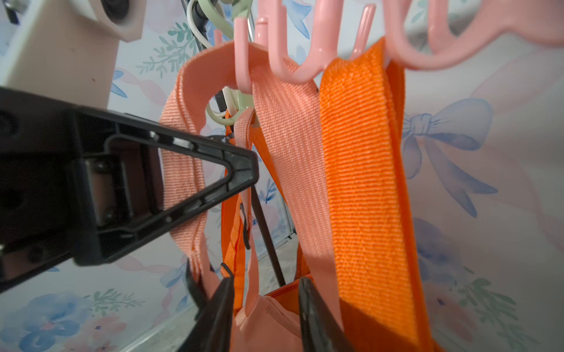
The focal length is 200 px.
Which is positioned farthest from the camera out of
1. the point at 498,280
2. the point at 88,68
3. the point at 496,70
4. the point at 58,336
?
the point at 58,336

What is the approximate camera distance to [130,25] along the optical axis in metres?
0.111

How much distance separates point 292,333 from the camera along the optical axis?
1.001 feet

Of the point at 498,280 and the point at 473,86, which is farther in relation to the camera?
the point at 498,280

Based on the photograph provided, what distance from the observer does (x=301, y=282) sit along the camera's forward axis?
0.088 meters

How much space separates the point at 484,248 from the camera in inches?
11.03

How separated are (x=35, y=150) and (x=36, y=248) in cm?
3.6

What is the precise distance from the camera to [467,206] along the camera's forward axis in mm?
280

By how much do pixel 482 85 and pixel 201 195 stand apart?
32.5 centimetres

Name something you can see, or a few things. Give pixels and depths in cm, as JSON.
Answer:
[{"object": "pink bag", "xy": [268, 323], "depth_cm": 28.4}, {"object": "pink strap", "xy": [180, 188], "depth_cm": 10.0}]

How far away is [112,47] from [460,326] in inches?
23.03

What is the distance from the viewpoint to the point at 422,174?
0.314 m

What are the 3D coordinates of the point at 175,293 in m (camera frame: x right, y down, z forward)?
(-0.287, 0.336, 0.605)

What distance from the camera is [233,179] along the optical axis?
0.100 meters

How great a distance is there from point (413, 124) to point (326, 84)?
0.293 m

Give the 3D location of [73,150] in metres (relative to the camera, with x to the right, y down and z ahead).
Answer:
(-0.081, -0.010, 0.082)

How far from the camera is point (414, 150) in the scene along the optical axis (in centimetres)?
31.2

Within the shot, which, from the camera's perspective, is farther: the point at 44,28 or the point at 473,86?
the point at 473,86
